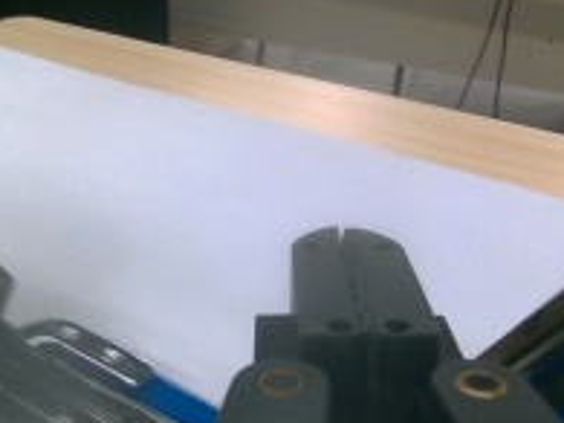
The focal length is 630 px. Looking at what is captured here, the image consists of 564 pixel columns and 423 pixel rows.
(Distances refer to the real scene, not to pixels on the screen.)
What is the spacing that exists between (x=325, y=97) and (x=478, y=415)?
14.12 inches

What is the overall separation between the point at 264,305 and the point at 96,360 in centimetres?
6.5

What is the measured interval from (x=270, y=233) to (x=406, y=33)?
1.218 m

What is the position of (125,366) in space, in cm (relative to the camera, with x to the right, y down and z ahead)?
(-4.5, 4.5, 17.9)

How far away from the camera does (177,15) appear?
161.4 cm

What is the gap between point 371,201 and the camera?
27.4 cm

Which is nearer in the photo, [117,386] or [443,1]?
[117,386]

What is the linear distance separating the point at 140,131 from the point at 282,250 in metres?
0.123

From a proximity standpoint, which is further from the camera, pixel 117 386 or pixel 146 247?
pixel 146 247

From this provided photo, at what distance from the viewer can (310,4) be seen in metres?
1.440

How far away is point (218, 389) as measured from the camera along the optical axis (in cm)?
19.3

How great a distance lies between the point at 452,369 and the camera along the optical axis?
70 millimetres

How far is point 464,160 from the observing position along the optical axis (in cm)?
34.3

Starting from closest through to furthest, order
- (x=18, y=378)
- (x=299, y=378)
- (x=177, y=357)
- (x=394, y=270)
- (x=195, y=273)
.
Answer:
(x=299, y=378) → (x=394, y=270) → (x=18, y=378) → (x=177, y=357) → (x=195, y=273)

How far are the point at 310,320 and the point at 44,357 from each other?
112 millimetres

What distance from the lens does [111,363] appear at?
0.179 m

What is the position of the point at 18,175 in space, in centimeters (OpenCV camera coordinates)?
(-12.4, -1.7, 29.7)

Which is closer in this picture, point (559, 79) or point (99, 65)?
point (99, 65)

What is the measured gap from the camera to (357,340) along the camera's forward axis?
7.6 cm

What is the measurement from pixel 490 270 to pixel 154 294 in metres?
0.125

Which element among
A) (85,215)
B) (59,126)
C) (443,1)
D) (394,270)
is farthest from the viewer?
(443,1)

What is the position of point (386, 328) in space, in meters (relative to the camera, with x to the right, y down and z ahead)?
(0.013, 0.014, 0.077)

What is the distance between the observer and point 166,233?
259mm
